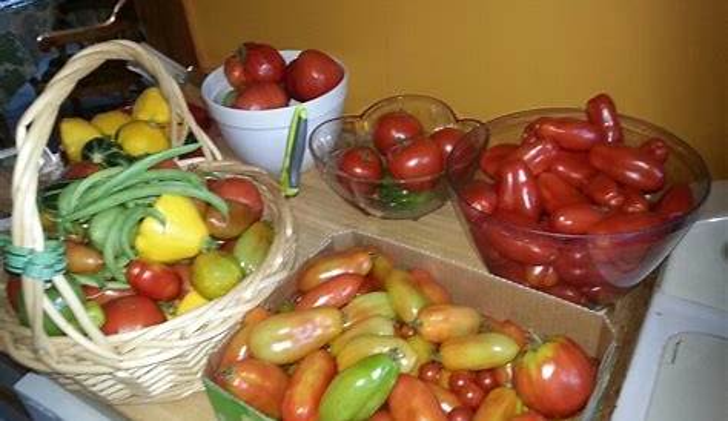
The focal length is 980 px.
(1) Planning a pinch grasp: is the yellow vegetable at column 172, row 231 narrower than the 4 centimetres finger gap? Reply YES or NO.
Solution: NO.
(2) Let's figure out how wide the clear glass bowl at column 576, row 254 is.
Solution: Approximately 22.0 centimetres.
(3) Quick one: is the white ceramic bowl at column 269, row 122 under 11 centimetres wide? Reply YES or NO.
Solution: NO.
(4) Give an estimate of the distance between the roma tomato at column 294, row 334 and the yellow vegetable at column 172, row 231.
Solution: Approximately 16.9 centimetres.
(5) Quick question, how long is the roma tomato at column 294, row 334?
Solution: Approximately 8.7 centimetres.
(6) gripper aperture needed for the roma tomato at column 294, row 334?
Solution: Approximately 4.1 centimetres.
